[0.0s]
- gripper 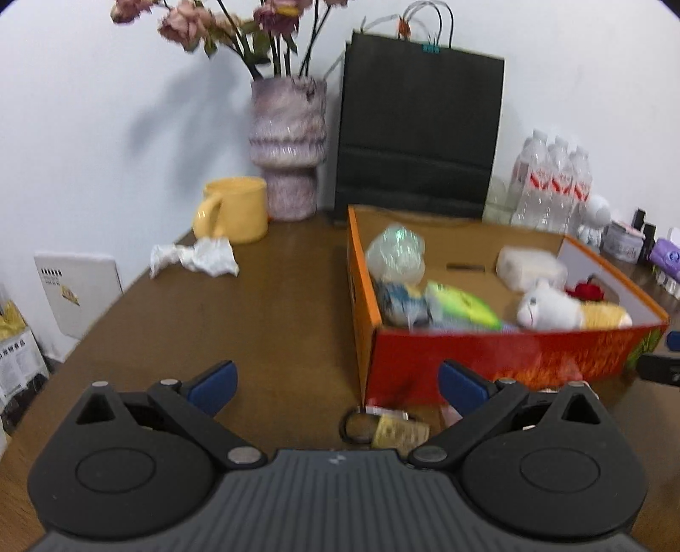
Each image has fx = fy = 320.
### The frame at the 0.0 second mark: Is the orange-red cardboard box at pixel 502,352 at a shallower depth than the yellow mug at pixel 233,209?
Yes.

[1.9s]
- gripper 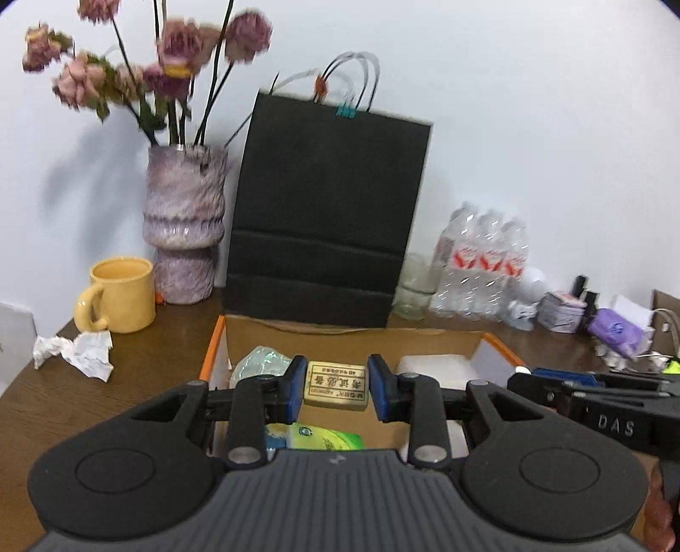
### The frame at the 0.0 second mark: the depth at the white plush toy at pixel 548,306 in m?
Roughly 0.252 meters.

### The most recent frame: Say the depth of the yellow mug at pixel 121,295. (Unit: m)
0.330 meters, roughly.

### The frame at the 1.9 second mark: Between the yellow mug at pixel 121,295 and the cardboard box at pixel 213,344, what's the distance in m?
Just about 0.180 meters.

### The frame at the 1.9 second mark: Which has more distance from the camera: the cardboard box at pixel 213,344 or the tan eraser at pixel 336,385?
The cardboard box is further.

